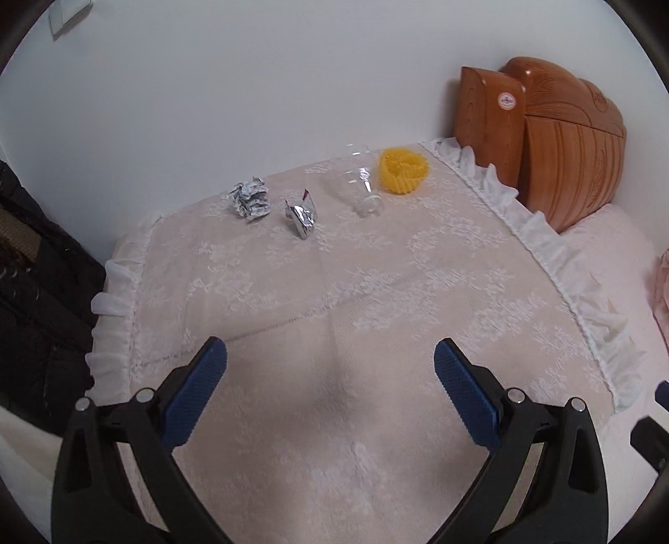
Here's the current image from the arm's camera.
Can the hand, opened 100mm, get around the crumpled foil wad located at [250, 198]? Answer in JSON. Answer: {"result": true}
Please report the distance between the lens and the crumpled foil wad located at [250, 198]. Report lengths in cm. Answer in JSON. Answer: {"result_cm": 35.0}
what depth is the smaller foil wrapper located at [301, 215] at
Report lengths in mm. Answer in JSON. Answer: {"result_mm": 314}
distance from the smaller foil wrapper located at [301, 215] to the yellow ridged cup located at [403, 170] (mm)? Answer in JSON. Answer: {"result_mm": 171}
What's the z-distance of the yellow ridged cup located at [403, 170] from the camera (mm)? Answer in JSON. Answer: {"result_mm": 353}
